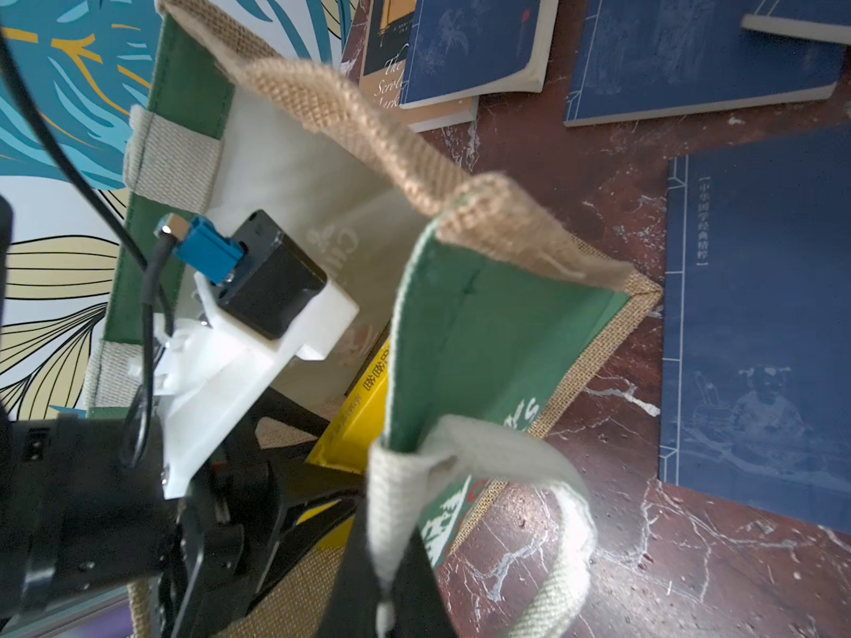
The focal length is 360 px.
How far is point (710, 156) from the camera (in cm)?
21.0
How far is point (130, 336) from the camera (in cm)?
20.7
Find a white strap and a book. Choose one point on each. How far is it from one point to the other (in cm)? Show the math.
White strap: pixel (173, 158), depth ≈ 17.6 cm
Book: pixel (782, 295), depth ≈ 18.8 cm
Difference across the image ≈ 31.9 cm
Depth difference = 18.8 - 17.6 = 1.2 cm
Total distance = sqrt(difference across the image^2 + depth difference^2) = sqrt(31.9^2 + 1.2^2) = 31.9 cm
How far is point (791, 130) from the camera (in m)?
0.196
